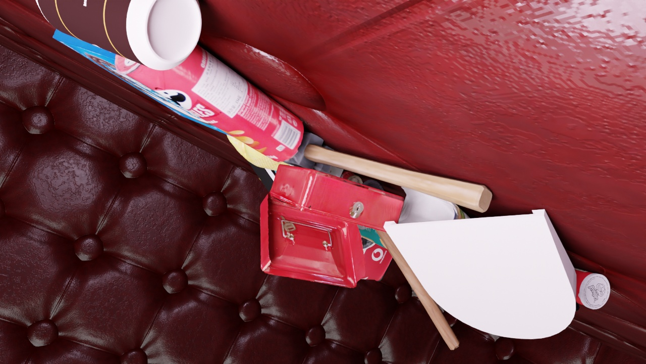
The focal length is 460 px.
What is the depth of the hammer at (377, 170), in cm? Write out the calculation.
Edges: (298, 148), (491, 199)
True span across the view ≈ 26.4 cm
Span in the image = √((491 - 298)² + (199 - 148)²) = 200 px
Depth = focal length · true span / span in the image = 460 · 26.4 / 200 = 60.7 cm
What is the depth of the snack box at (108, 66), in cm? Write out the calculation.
Edges: (56, 29), (225, 132)
True span across the view ≈ 27.6 cm
Span in the image = √((225 - 56)² + (132 - 29)²) = 198 px
Depth = focal length · true span / span in the image = 460 · 27.6 / 198 = 64.1 cm
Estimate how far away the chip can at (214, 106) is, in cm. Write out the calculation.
Edges: (116, 55), (292, 157)
True span across the view ≈ 23.9 cm
Span in the image = √((292 - 116)² + (157 - 55)²) = 203 px
Depth = focal length · true span / span in the image = 460 · 23.9 / 203 = 54.2 cm
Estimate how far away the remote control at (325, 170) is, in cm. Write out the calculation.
Edges: (314, 167), (341, 175)
True span across the view ≈ 4.9 cm
Span in the image = √((341 - 314)² + (175 - 167)²) = 28 px
Depth = focal length · true span / span in the image = 460 · 4.9 / 28 = 80.5 cm
